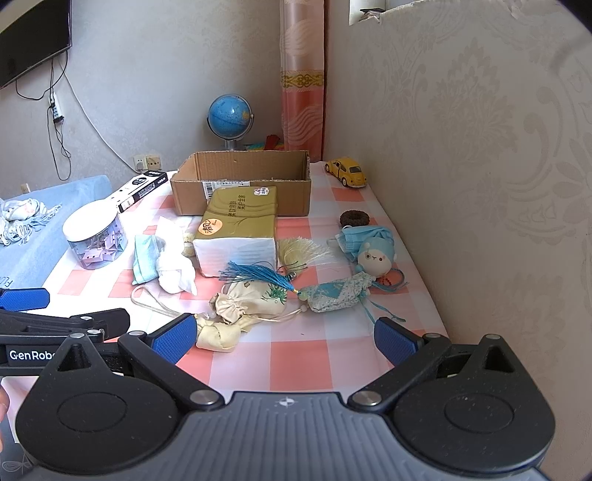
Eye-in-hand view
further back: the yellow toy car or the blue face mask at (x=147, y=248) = the yellow toy car
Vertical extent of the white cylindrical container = 69 mm
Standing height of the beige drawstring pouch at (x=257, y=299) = 33 mm
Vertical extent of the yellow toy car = 42 mm
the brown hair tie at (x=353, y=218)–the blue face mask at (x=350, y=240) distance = 95 mm
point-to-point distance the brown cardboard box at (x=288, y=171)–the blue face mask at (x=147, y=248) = 303 mm
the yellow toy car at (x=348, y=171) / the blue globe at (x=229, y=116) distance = 802 mm
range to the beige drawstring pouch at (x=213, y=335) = 238 mm
